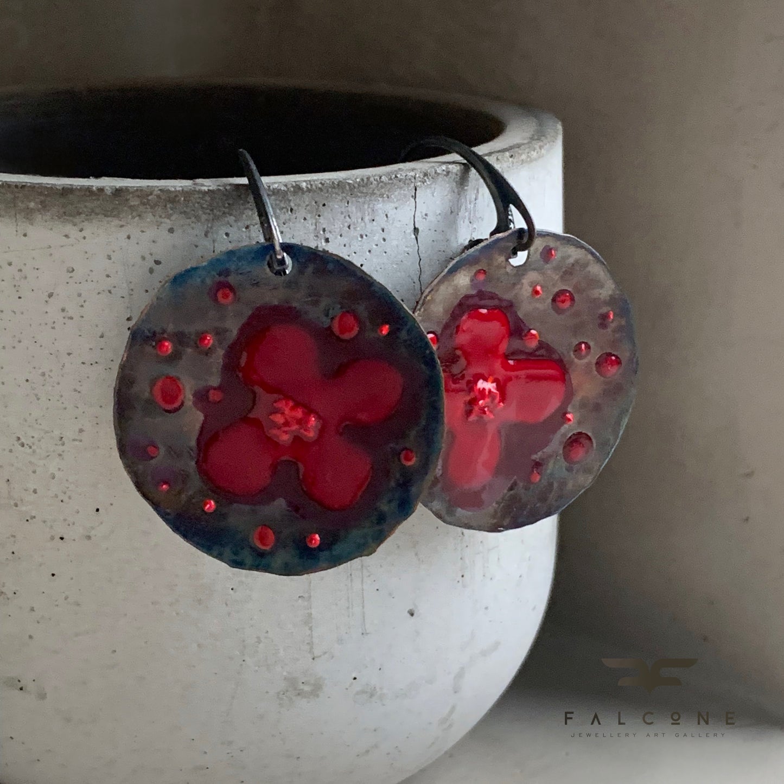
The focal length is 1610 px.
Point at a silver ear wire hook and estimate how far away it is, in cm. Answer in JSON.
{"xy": [492, 185], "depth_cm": 18.0}
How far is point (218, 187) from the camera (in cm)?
17.2
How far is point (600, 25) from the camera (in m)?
0.235
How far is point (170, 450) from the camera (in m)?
0.172
